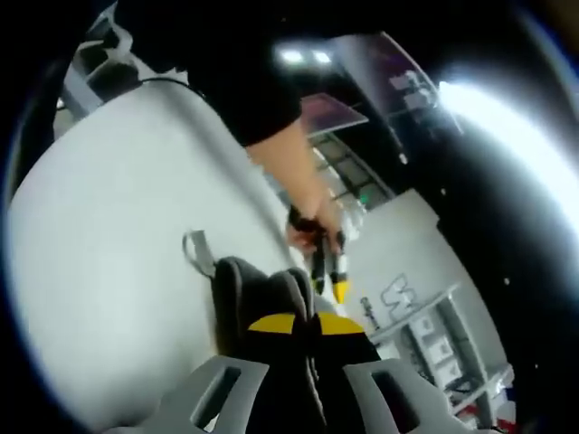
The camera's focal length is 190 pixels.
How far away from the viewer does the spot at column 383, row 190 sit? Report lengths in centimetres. About 370.9 cm.
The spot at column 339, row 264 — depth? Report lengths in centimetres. About 34.1 cm.
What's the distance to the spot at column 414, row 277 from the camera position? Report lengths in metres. About 2.358 m.
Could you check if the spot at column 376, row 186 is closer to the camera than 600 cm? Yes.
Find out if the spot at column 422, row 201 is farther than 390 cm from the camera No.
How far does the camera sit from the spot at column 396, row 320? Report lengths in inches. About 85.5 in.
